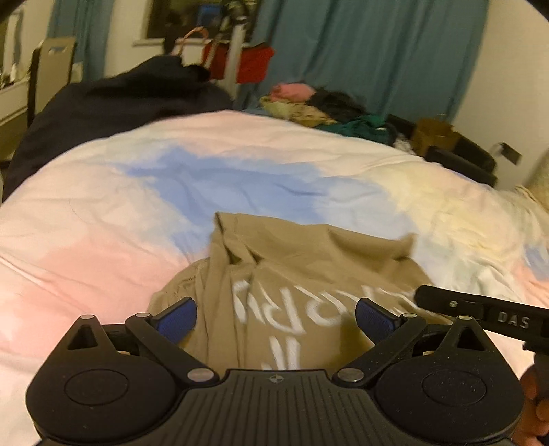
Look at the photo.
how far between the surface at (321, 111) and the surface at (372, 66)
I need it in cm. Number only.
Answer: 57.7
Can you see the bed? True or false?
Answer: true
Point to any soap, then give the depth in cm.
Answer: not in frame
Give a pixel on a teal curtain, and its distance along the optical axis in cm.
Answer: (360, 44), 117.7 centimetres
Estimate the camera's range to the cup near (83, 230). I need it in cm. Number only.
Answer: not found
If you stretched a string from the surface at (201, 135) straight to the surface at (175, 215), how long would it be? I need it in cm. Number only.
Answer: 24.0
